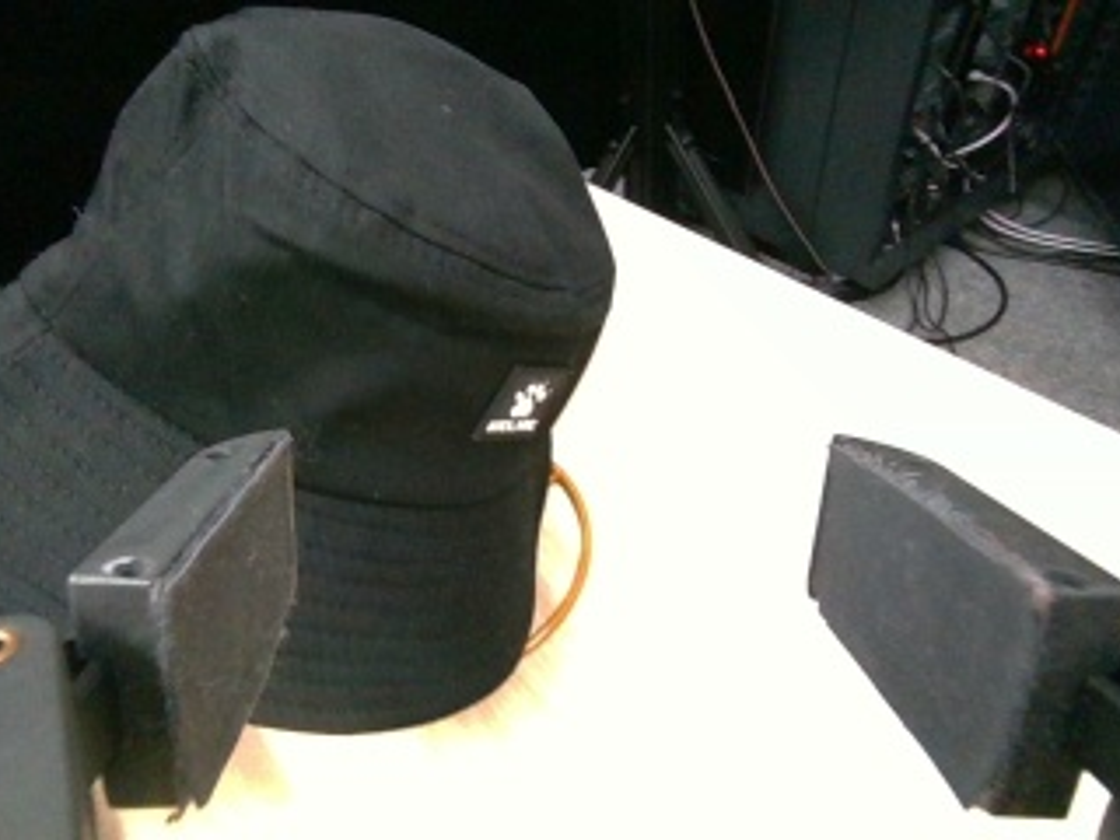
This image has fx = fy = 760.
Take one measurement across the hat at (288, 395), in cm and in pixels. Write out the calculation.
True size ≈ 20.4 cm
Edge pixels: (95, 191), (523, 644)
Size in pixels = √((523 − 95)² + (644 − 191)²) = 623 px
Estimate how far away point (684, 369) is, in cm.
45.5
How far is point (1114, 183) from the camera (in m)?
1.333
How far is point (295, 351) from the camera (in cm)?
20.1
